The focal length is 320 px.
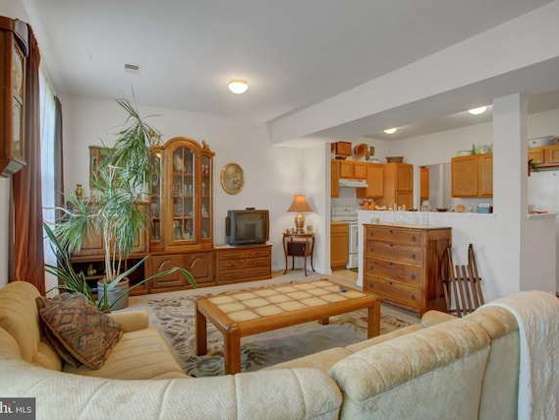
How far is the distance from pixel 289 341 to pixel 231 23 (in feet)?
8.89

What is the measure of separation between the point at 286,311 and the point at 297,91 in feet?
9.37

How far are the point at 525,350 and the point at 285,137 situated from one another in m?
4.56

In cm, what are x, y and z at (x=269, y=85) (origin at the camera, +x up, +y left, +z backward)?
(151, 12, -387)

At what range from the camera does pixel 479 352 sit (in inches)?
45.1

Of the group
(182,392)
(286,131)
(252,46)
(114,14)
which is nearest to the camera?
(182,392)

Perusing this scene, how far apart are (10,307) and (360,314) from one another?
3041 millimetres

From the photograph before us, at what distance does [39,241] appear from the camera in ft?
7.55

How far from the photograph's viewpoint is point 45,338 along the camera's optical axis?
5.33ft

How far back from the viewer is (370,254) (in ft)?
13.4

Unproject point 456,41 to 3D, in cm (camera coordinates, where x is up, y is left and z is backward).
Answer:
(146, -154, -278)

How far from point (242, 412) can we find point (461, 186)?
19.7 ft

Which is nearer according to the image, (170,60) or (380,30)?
(380,30)

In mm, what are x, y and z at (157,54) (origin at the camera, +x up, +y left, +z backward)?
(1498, 1174, -3099)

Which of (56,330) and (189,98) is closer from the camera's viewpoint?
(56,330)

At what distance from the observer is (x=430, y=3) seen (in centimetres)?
225

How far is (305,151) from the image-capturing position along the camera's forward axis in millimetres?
6117

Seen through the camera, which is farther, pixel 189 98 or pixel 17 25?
pixel 189 98

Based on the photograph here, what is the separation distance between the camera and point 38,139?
2212 millimetres

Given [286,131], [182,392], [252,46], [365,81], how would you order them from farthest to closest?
[286,131], [365,81], [252,46], [182,392]

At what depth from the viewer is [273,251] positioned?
589cm

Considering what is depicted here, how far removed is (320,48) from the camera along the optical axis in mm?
2952

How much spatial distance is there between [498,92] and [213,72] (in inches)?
112
